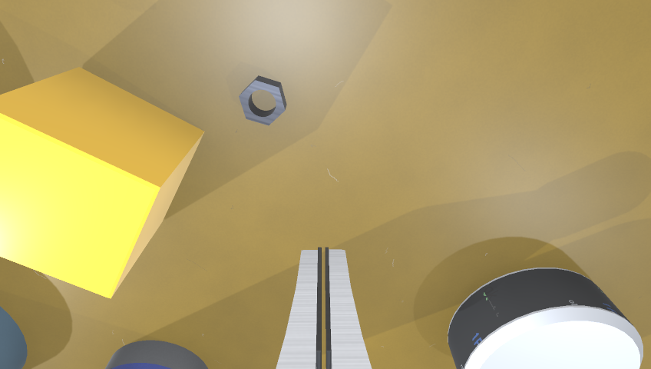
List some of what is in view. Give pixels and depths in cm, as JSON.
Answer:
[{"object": "can", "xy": [542, 325], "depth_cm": 17.2}, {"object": "nut", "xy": [257, 112], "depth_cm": 15.8}, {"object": "block", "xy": [86, 177], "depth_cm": 11.8}]

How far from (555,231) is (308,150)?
126 millimetres

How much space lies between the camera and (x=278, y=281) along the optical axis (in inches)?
8.08

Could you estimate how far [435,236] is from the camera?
0.631 ft

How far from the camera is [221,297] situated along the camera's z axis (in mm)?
210

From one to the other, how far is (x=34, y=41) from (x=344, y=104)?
121mm

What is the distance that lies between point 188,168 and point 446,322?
0.524 feet

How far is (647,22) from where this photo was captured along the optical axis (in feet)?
0.48

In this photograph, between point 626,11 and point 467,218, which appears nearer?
point 626,11

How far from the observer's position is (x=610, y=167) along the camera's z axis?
0.18 metres

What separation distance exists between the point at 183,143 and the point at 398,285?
12.9cm

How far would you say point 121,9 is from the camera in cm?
14.5

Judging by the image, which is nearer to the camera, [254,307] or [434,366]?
[254,307]

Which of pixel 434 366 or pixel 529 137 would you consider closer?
pixel 529 137

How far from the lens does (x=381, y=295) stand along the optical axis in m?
0.21

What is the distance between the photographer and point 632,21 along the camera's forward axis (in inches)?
5.82

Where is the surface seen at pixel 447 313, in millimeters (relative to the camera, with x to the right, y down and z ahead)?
(67, 71, 216)

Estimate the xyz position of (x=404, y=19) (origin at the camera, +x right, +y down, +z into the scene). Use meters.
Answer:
(0.029, -0.062, 0.147)
